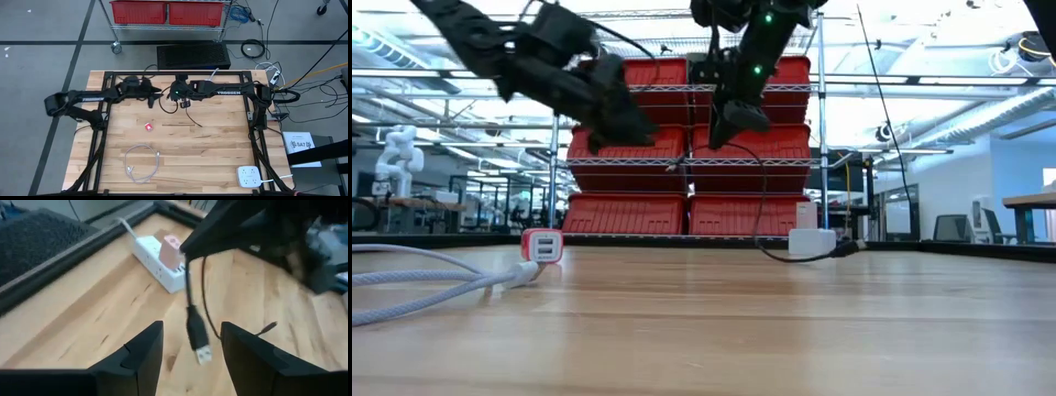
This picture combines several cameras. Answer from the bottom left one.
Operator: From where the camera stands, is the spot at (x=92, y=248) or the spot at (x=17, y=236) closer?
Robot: the spot at (x=92, y=248)
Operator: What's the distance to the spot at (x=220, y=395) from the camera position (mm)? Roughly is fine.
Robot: 259mm
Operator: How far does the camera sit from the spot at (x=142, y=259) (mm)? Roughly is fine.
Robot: 402mm
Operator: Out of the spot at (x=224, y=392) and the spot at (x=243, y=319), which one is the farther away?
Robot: the spot at (x=243, y=319)
